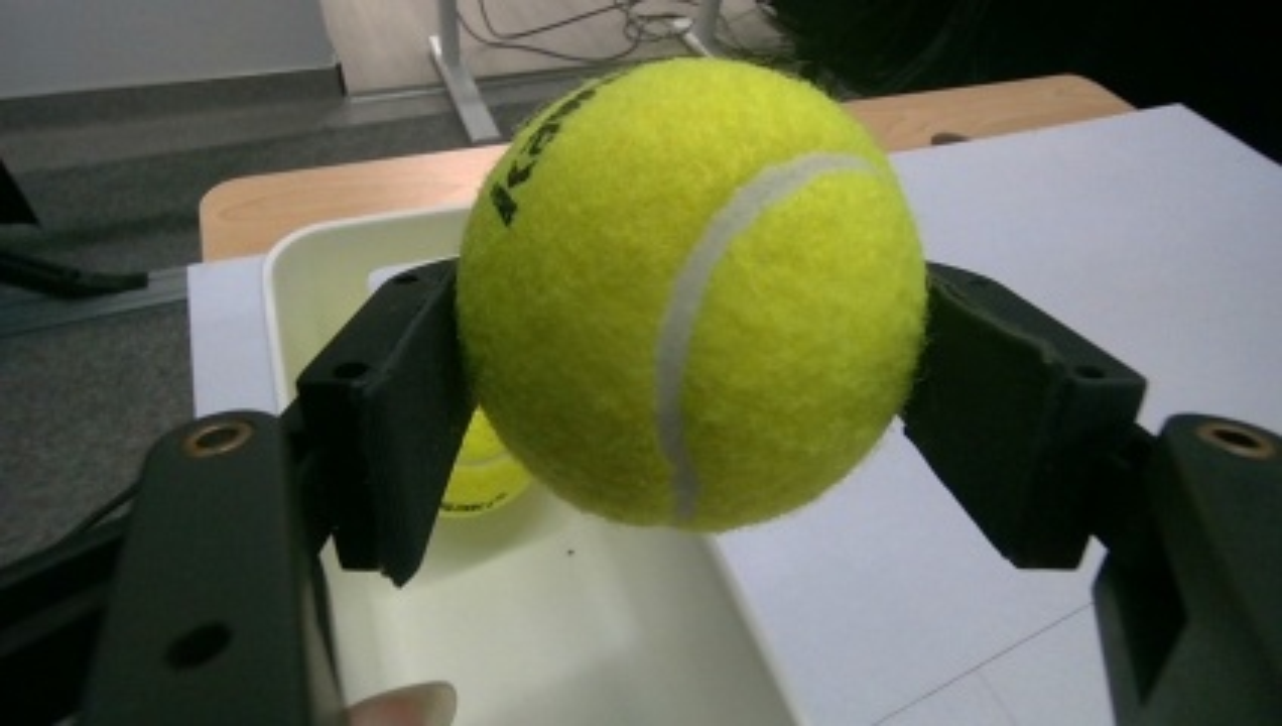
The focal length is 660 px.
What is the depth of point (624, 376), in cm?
8.1
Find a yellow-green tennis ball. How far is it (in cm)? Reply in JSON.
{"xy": [690, 267], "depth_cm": 7.7}
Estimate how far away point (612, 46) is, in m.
2.093
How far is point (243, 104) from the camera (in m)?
1.600
